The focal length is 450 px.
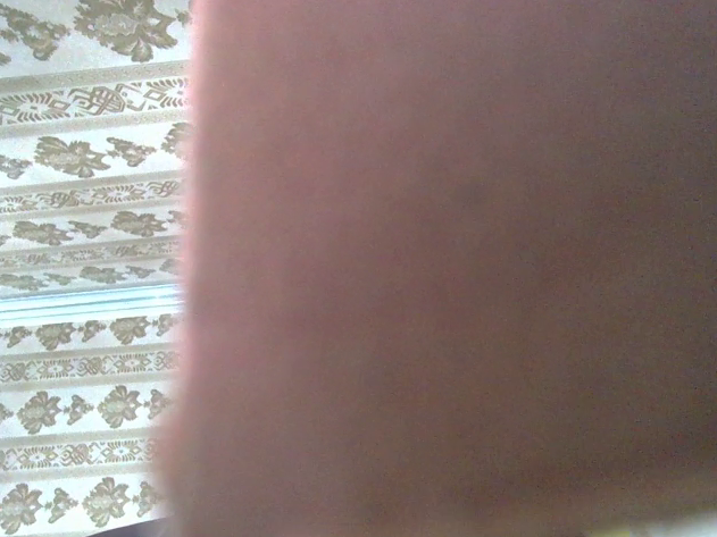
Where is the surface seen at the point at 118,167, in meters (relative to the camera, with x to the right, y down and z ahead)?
(-0.265, -0.112, 0.487)

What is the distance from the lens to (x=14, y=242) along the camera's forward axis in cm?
61.5

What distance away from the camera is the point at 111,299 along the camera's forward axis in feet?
2.59

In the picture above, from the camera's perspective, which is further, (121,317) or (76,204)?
(121,317)

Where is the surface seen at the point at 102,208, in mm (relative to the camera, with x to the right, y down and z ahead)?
(-322, -76, 555)

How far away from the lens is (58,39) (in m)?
0.34

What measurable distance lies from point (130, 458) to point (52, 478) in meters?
0.12

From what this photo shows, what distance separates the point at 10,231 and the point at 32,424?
35.1 centimetres

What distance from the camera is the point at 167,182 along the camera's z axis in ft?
1.70

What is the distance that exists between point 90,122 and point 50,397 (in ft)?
1.82

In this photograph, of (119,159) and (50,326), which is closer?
(119,159)

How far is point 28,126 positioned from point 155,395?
0.47m

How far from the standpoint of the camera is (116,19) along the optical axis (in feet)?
1.09

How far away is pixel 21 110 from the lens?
0.41 metres

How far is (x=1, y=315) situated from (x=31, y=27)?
663 mm

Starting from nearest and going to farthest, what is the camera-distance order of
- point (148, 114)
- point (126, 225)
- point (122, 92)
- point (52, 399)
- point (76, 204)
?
point (122, 92) → point (148, 114) → point (76, 204) → point (126, 225) → point (52, 399)

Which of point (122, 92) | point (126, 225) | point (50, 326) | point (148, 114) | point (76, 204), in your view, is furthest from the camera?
point (50, 326)

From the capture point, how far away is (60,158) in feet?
1.53

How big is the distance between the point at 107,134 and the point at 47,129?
2.10 inches

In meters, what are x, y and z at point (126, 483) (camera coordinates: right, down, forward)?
(-0.363, 0.336, 0.688)

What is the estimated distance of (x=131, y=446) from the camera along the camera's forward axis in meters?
0.71

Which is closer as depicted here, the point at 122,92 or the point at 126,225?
the point at 122,92

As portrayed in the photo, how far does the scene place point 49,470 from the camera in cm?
70.2
